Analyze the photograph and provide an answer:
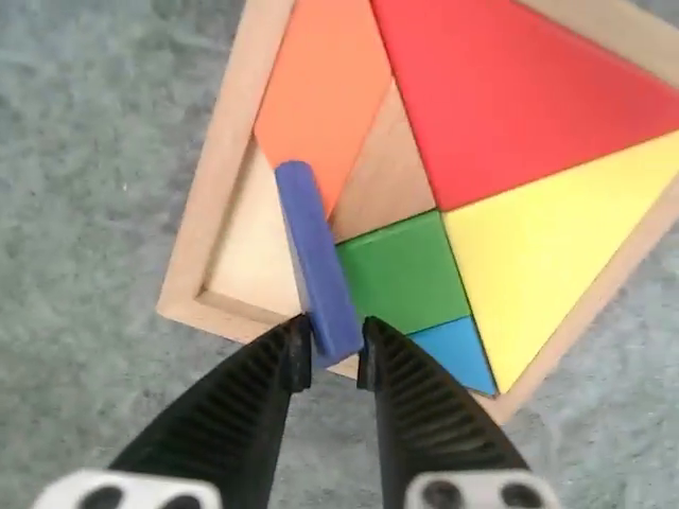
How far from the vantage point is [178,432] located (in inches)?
3.35

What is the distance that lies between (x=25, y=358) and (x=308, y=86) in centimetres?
12.7

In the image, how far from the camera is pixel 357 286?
142mm

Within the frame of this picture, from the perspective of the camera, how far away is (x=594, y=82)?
0.406 feet

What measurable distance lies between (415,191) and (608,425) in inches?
5.47

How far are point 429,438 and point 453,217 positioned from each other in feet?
0.23

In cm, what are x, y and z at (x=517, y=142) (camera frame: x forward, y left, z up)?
(12.9, -4.9, 2.8)

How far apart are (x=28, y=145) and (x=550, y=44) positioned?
134mm

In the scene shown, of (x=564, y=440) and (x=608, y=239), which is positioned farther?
(x=564, y=440)

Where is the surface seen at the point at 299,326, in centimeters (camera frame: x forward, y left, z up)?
(11.8, 0.9, -1.9)

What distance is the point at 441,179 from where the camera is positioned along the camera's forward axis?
13.2cm

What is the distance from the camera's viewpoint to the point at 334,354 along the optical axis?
0.12 metres

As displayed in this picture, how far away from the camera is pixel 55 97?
12.0 cm

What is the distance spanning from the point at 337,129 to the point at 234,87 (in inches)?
1.06

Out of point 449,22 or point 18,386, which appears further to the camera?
point 18,386

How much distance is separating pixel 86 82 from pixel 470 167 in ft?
0.33

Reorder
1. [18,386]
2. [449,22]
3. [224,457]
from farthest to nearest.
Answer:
[18,386] → [449,22] → [224,457]

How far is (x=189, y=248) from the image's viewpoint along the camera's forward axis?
0.13m

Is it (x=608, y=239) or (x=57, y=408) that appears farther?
(x=57, y=408)

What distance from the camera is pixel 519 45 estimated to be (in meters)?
0.12

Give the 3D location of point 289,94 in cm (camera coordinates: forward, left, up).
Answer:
(11.8, 1.1, 3.7)

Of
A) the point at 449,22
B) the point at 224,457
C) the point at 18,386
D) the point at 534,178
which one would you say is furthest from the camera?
the point at 18,386

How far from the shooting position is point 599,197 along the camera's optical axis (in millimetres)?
138
